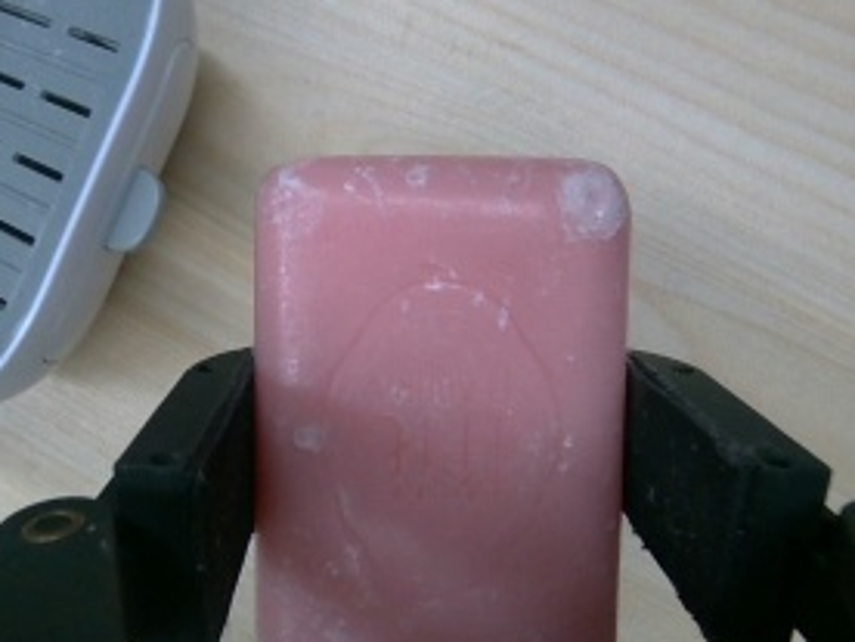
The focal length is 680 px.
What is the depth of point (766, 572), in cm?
7.1
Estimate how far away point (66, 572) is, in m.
0.06
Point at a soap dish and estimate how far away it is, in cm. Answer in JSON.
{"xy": [4, 97], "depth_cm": 16.8}
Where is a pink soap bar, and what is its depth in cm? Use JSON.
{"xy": [441, 262], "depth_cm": 8.4}
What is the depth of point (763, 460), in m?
0.07
